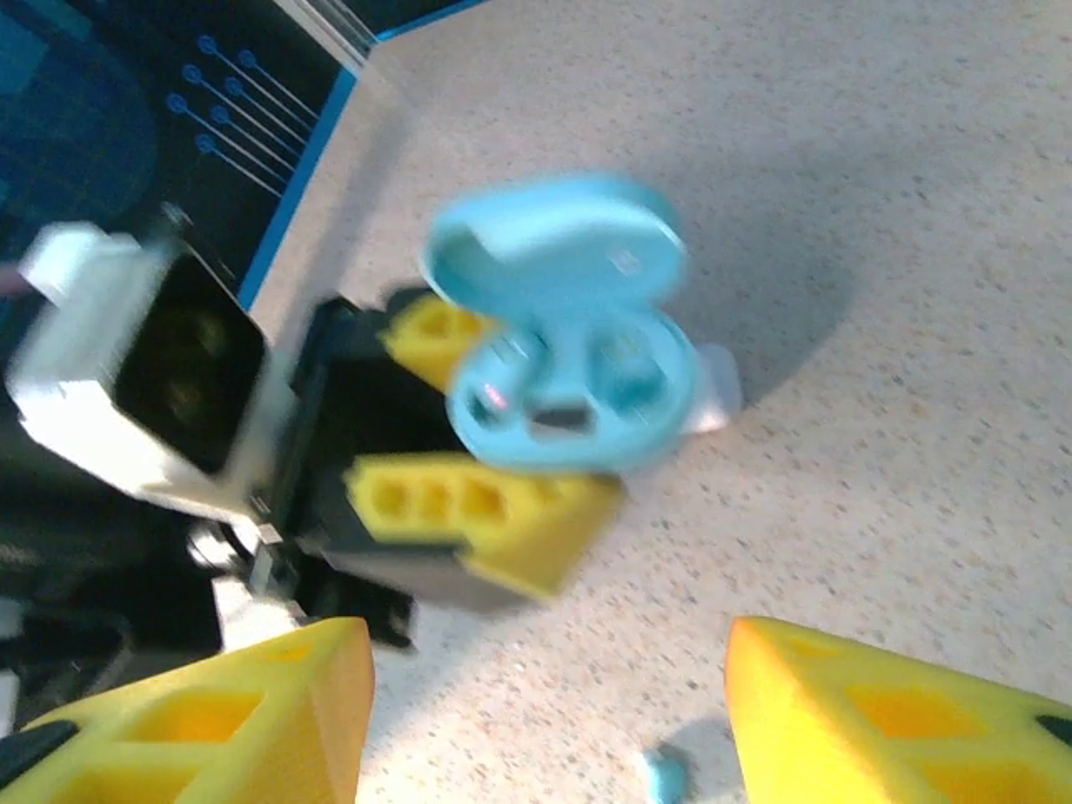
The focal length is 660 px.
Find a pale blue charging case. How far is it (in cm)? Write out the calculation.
Pixel: (572, 258)
Opposite edges: (546, 179), (576, 470)
Apparent size = sqrt((576 - 546)**2 + (470 - 179)**2) = 293 px
Real size ~ 6.1 cm
Distance = focal length * real size / apparent size = 660 * 6.1 / 293 = 13.7 cm
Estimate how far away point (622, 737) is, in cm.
29.8
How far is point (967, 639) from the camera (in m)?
0.239
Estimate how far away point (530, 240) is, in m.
0.141
